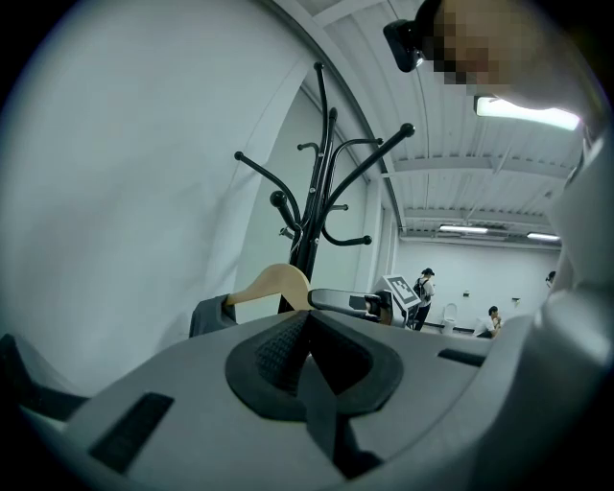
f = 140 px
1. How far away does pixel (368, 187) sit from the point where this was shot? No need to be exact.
74 in
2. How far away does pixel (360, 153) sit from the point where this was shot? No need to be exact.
56 in
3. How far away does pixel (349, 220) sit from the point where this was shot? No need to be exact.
57 in
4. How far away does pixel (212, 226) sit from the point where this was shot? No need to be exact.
15 in
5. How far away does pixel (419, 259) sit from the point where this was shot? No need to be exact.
143 in
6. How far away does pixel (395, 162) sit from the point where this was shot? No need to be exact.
68 in
